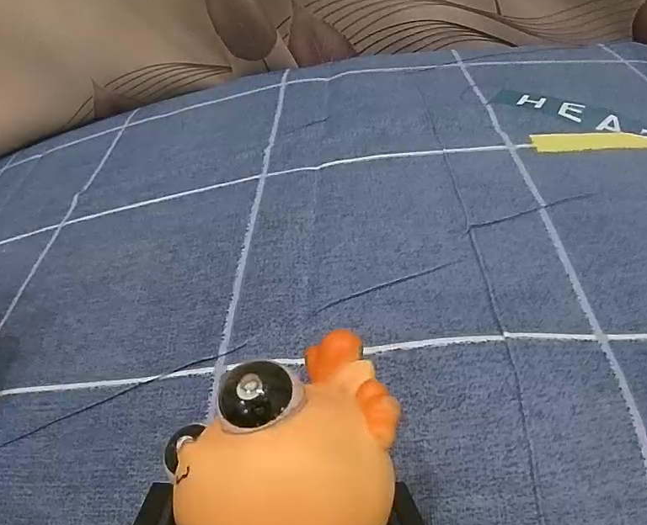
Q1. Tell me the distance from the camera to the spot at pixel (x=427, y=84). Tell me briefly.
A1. That's 31.0 centimeters.

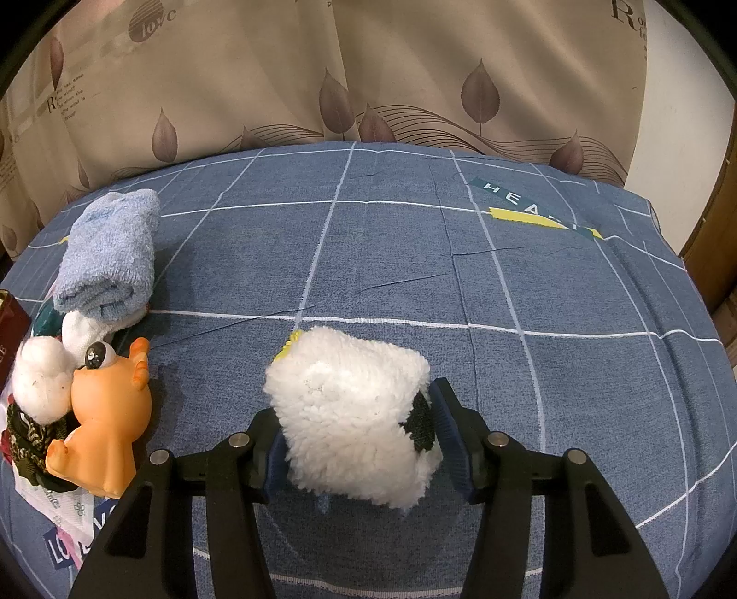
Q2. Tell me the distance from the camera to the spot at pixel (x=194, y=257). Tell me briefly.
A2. That's 18.3 centimeters.

